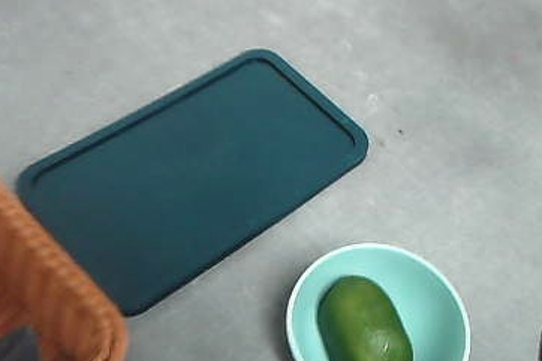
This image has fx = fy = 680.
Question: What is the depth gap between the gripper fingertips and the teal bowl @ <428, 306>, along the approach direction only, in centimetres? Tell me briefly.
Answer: 31.0 centimetres.

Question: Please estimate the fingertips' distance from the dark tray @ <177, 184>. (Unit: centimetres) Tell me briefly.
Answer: Roughly 44.9 centimetres.

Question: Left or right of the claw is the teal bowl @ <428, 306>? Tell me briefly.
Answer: The teal bowl @ <428, 306>? right.

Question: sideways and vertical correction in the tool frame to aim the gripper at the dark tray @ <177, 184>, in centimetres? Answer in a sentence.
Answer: To line the gripper up with the dark tray @ <177, 184> in its own frame, it should move 9.7 centimetres to the left and 13.1 centimetres down.

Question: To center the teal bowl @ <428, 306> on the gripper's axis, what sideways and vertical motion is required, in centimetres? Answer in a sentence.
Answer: Go 9.4 centimetres to the right and 18.0 centimetres down.

